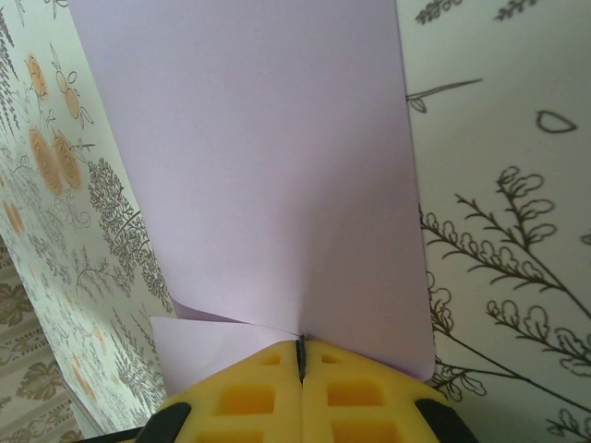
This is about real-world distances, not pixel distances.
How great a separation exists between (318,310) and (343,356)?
0.01 metres

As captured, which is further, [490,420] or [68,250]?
[68,250]

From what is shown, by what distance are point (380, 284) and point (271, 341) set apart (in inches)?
1.86

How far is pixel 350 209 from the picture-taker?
0.07 metres

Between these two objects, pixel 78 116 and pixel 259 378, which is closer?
pixel 259 378

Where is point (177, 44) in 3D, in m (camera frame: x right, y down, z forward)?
(-0.029, -0.043, 0.087)

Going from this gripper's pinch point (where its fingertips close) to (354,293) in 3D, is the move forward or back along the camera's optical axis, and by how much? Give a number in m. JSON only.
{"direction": "back", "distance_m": 0.017}

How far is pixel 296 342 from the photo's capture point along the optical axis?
0.285 ft

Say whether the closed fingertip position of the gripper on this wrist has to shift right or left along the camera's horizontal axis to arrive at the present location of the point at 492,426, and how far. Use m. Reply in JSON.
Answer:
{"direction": "right", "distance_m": 0.034}

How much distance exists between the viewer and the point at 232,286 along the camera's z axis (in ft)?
0.36

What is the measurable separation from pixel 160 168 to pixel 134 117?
0.02 meters

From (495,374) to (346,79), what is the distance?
0.182 feet

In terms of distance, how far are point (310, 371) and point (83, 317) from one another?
0.27 m

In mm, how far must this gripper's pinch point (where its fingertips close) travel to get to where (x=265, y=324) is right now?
16

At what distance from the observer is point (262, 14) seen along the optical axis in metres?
0.07

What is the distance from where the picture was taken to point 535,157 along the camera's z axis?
46 millimetres

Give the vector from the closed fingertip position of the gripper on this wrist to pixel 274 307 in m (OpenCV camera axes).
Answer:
(-0.008, -0.012, 0.004)

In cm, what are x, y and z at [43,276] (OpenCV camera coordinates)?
(-24.6, 5.3, 34.5)

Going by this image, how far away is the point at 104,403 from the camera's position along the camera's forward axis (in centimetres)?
35.6

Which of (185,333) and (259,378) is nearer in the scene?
(259,378)

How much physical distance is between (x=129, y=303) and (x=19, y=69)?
0.426ft

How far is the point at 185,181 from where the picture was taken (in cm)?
10.7

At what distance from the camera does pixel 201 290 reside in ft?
0.41

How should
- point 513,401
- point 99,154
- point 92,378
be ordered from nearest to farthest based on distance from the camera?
point 513,401 < point 99,154 < point 92,378

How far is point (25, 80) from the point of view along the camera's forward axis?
0.589 ft

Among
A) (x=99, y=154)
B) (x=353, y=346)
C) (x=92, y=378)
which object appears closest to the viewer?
(x=353, y=346)

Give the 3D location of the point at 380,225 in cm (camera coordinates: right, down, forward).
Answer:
(1.5, 0.1, 6.6)
